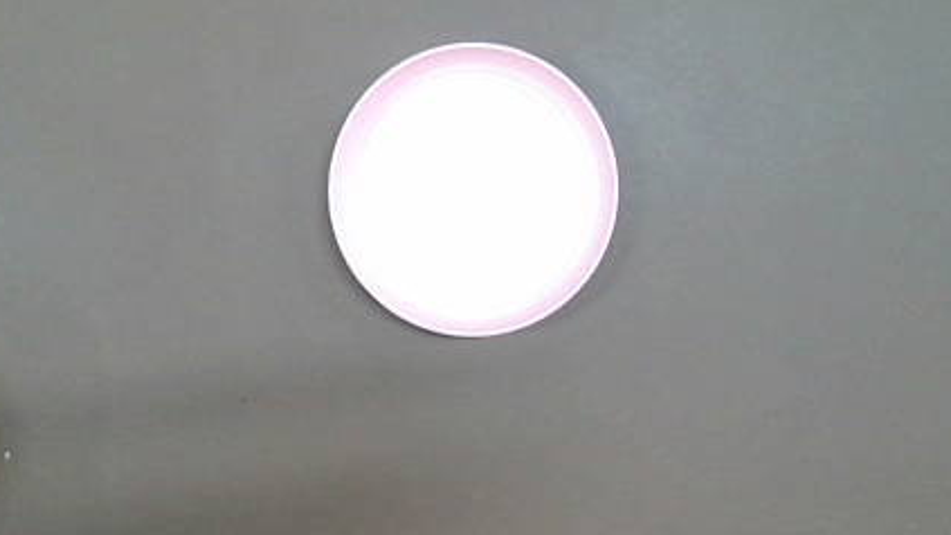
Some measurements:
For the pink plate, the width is 19.5 cm.
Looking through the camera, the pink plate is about 59.8 cm away.
